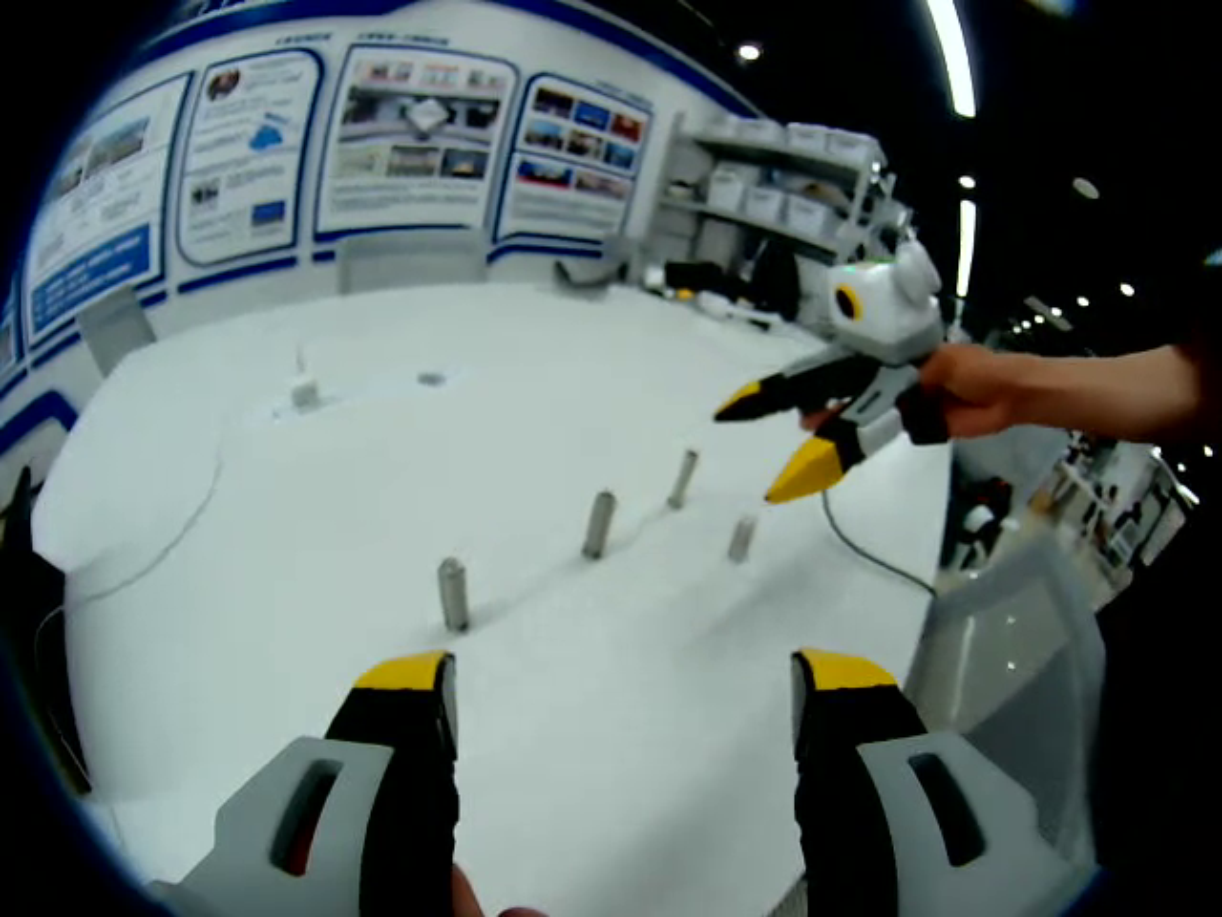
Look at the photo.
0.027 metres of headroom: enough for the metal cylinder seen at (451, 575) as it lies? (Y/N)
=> N
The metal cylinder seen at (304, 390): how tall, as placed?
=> Its top is 0.04 metres up.
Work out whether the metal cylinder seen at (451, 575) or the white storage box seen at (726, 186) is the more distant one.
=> The white storage box sits farther back.
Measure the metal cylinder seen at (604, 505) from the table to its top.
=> It stands 0.06 metres high.
